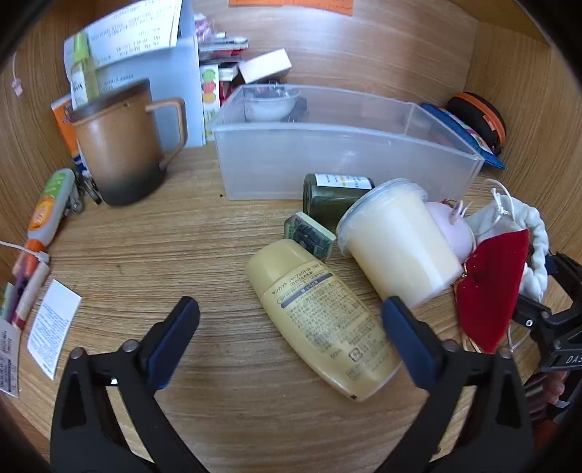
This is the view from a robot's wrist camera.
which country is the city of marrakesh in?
marrakesh is in morocco.
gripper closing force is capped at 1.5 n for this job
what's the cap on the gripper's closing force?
1.5 n
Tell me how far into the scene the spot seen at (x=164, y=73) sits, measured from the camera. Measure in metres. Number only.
0.184
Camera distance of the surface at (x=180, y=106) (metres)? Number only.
0.155
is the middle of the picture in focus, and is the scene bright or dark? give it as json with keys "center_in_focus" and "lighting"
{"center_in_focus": true, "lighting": "bright"}
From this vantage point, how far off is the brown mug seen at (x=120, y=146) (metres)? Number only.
0.142
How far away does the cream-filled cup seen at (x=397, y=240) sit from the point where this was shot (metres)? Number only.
0.110
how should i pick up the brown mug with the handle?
grip it by the handle or around its body and keep it upright in case there's something inside.
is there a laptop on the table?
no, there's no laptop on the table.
